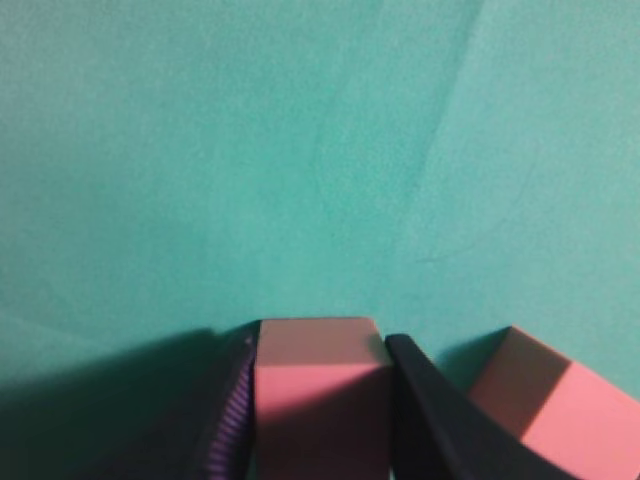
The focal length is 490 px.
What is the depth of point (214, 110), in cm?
13.0
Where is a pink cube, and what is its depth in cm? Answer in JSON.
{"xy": [323, 369], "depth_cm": 10.0}
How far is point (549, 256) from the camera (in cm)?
13.9
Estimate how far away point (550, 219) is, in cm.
13.8
